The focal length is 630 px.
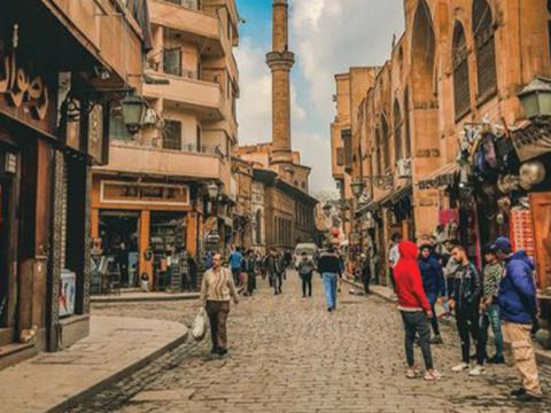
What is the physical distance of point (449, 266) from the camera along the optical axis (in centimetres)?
1050

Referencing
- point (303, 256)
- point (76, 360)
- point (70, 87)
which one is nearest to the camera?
point (76, 360)

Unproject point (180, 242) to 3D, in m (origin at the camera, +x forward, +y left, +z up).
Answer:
(28.07, 4.19, -1.60)

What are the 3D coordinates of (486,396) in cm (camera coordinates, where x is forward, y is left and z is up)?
(688, -232, -209)

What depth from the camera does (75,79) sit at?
1141cm

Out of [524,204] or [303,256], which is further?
[303,256]

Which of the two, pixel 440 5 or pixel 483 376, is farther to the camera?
pixel 440 5

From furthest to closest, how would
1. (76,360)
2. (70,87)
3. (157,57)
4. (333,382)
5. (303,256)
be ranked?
(157,57) > (303,256) > (70,87) > (76,360) > (333,382)

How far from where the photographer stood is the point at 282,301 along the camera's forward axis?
21892 millimetres

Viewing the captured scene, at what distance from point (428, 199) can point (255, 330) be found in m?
9.94

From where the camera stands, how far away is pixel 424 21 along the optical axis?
70.4 feet

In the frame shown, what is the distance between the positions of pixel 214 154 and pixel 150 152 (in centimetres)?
340

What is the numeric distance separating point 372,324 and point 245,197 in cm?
3962

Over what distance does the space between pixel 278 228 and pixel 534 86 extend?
59776 millimetres

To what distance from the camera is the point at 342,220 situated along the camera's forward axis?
168 ft

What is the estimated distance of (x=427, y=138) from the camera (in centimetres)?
2190

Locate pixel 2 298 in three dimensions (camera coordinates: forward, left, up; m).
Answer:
(9.79, 4.17, -1.42)

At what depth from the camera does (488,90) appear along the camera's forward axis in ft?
48.1

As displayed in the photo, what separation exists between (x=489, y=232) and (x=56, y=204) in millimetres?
9882

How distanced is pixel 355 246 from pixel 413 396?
33221mm

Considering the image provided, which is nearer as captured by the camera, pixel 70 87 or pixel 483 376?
pixel 483 376

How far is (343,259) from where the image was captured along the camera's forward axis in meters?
47.2

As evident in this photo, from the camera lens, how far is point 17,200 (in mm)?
10155
